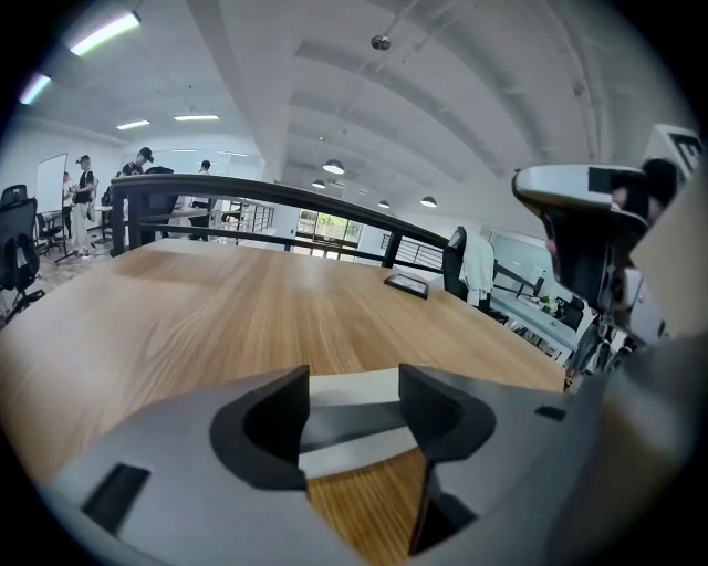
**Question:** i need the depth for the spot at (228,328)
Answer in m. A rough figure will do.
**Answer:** 0.19 metres

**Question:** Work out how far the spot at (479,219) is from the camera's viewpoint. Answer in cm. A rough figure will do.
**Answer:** 415 centimetres

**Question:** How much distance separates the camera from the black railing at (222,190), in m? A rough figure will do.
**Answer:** 0.54 metres

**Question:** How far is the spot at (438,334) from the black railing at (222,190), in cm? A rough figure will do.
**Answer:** 91 centimetres

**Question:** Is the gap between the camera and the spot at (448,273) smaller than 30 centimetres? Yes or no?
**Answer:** No

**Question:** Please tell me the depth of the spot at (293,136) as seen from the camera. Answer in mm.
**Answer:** 3785 millimetres

